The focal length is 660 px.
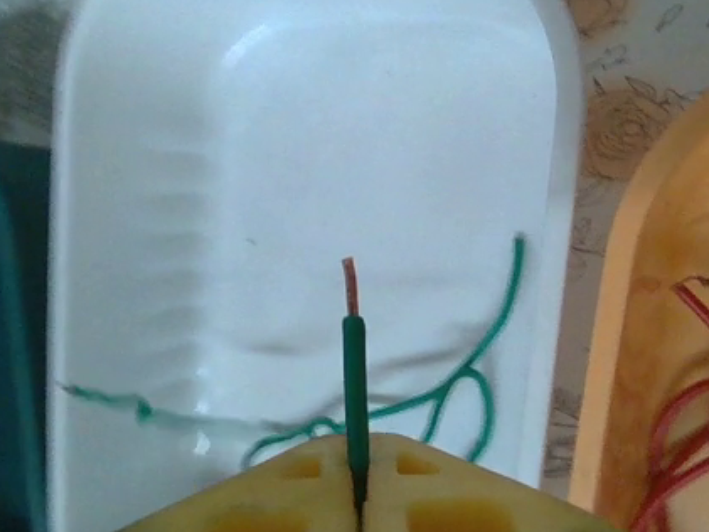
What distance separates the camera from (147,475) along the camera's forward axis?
0.866 feet

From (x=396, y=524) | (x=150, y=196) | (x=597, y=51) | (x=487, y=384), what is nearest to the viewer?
(x=396, y=524)

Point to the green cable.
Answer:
[354,379]

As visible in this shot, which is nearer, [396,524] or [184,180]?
[396,524]

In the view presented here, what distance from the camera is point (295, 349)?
10.02 inches

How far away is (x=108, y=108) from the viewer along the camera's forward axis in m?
0.217

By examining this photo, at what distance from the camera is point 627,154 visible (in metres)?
0.191

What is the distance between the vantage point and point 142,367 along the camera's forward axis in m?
0.254

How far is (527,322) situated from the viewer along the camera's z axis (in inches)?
8.23

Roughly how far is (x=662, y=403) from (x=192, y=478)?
187 millimetres

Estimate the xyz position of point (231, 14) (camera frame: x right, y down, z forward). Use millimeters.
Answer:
(-42, -87, 220)

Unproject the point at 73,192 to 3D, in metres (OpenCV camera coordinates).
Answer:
(-0.092, -0.024, 0.213)

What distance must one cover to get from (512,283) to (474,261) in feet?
0.047

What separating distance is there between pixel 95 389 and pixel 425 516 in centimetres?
19.2

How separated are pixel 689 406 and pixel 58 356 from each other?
0.198m

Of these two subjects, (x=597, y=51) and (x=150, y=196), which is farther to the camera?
(x=150, y=196)

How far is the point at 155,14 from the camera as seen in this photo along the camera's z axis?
20.8 cm

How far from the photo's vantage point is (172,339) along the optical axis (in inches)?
10.40
